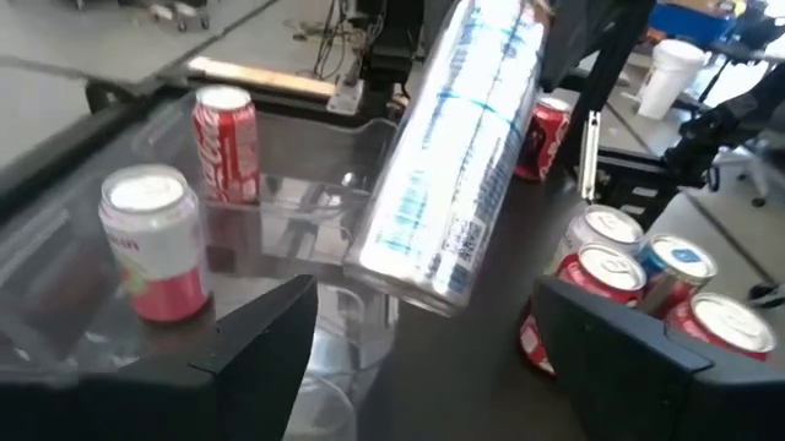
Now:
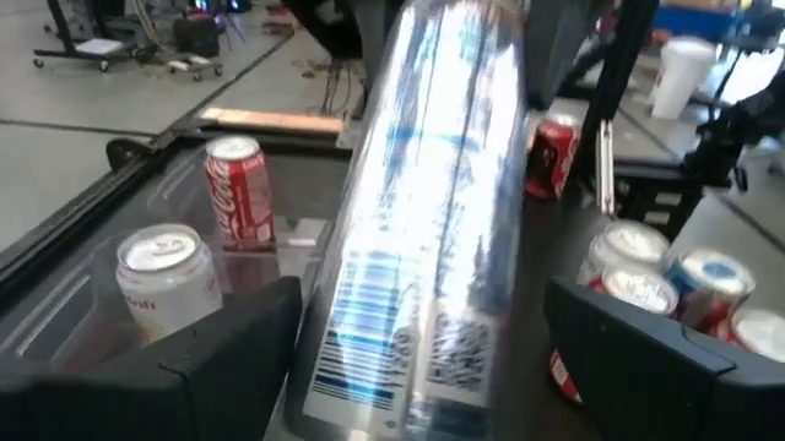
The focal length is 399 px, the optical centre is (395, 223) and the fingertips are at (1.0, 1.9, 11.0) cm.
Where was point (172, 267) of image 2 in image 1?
[157, 209]
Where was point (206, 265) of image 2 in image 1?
[192, 210]
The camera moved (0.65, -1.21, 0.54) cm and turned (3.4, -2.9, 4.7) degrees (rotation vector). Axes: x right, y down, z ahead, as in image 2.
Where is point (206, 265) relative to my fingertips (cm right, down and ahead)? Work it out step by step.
Match in image 1: (192, 210)
Lens distortion: small
With the camera's turn undone = (192, 210) rotated by (-3.4, 2.9, -4.7) degrees = (217, 249)
Shift in y = 249 - 265 = -16 px
Pixels from centre = 249 - 223 = 26 px
Depth = (focal length × move down - pixels from centre × move ahead) / shift = (399 × (-1.21) - 26 × 0.54) / (-16) = (-482.79 - 14.04) / (-16) = -496.83 / (-16) = 31.1 cm
Right of the camera ≈ -14.9 cm
Down from the camera ≈ 3.3 cm
From the fingertips = (right, down, depth) - fingertips = (-14.9, 3.3, 31.1) - (1.0, 1.9, 11.0) = (-15.9, 1.4, 20.1) cm
Between the fingers? no
